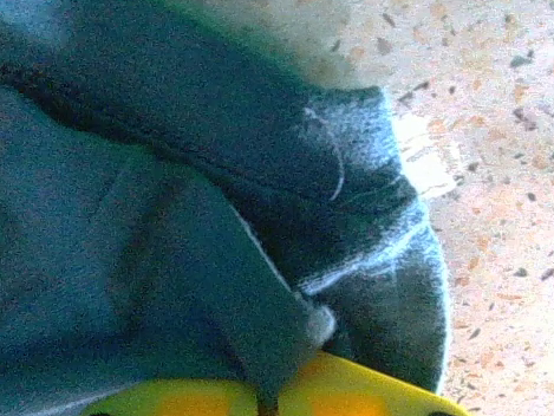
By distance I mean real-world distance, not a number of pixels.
The distance from pixel (539, 387) to pixel (373, 140) is 8 cm.
Out of pixel (539, 387) and pixel (106, 210), closest to the camera is pixel (106, 210).
The scene depth at pixel (373, 140) is 7 cm.
In this image, the depth of pixel (513, 394) is roughly 11 cm.
As for pixel (553, 265) and pixel (40, 147), the farther away is pixel (553, 265).
Pixel (432, 258) has a depth from the camera of 8 cm.
